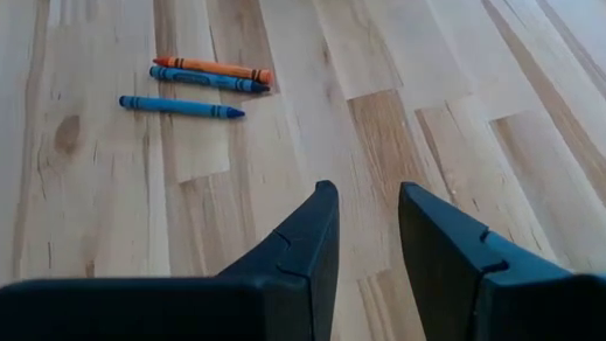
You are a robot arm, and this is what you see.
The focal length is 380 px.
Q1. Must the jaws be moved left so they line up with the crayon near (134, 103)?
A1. Yes

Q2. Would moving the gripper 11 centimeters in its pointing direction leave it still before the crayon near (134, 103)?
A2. Yes

